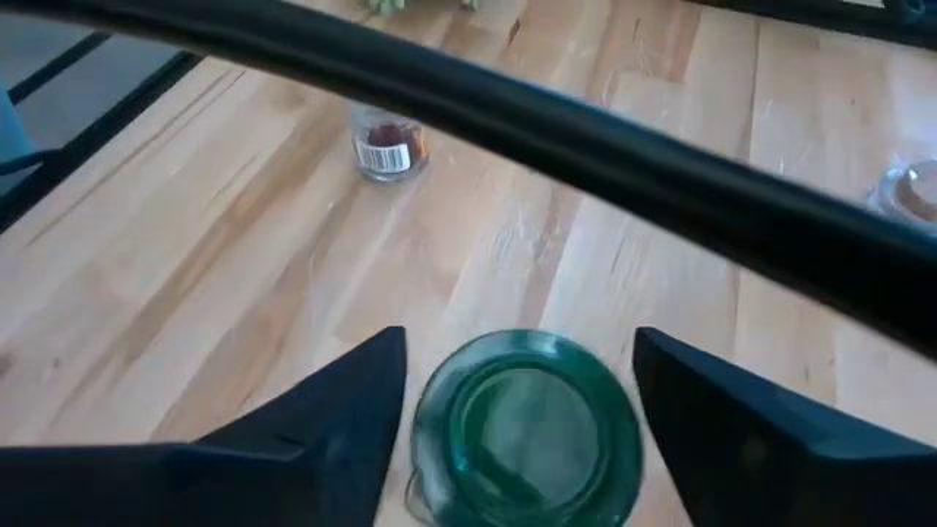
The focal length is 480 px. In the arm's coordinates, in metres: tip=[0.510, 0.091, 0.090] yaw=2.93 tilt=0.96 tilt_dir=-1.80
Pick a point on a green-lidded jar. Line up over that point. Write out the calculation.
Green-lidded jar: pixel (524, 428)
Spot straight below the gripper: (523, 346)
Error right in the image ≈ -0.002 m
Error up in the image ≈ -0.022 m
Image right, in the arm's axes = (cos(yaw), sin(yaw)) = (cos(2.93), sin(2.93)) = (-0.978, 0.210)
Image up, in the arm's axes = (-sin(yaw), cos(yaw)) = (-0.210, -0.978)
Move = error right × image right + error up × image up = -0.002 × (-0.978, 0.210) + (-0.022) × (-0.210, -0.978) = (0.007, 0.021) m
Target = tip + move = (0.510, 0.091) + (0.007, 0.021) = (0.517, 0.112) m
Distance to move = √(0.007² + 0.021²) = 0.022 m
Lined up before moving (within 0.02 m)? 0.022 ≥ 0.02, so no
